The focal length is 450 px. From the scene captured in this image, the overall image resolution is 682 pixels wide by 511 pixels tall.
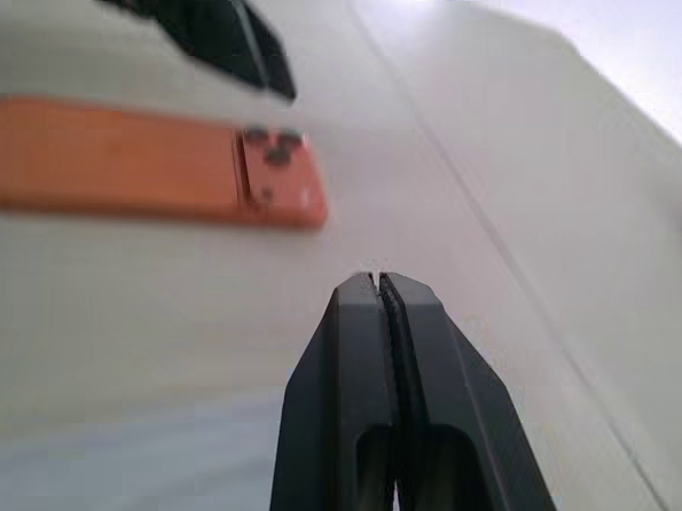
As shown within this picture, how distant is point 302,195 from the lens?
25.7cm

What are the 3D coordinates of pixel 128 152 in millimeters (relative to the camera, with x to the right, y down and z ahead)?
(-111, -54, 234)

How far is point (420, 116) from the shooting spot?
40.2 centimetres

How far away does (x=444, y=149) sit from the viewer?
37.7 cm

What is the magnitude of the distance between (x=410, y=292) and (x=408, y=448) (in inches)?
1.11

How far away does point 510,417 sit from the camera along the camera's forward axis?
0.06 m

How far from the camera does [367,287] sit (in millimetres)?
85

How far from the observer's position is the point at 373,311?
76mm

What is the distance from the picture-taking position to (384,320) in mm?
76

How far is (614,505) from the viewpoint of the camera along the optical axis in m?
0.20

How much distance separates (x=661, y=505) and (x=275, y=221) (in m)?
0.23

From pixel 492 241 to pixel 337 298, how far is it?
25.8cm

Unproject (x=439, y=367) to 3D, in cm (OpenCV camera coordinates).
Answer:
(1.4, 1.6, 6.5)

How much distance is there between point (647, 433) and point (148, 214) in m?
0.28

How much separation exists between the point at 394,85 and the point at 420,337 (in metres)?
0.40

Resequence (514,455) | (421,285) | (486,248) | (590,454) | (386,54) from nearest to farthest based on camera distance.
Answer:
(514,455) → (421,285) → (590,454) → (486,248) → (386,54)

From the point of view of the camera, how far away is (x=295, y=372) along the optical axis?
69 millimetres

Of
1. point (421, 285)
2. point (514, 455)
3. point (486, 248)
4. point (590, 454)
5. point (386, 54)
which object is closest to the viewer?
point (514, 455)

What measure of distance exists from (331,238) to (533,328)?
13.1cm

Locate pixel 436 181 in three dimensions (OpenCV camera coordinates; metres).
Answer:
(0.071, -0.055, 0.340)

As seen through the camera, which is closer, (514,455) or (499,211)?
(514,455)

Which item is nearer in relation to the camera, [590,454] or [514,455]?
[514,455]

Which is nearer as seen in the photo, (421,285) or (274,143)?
(421,285)
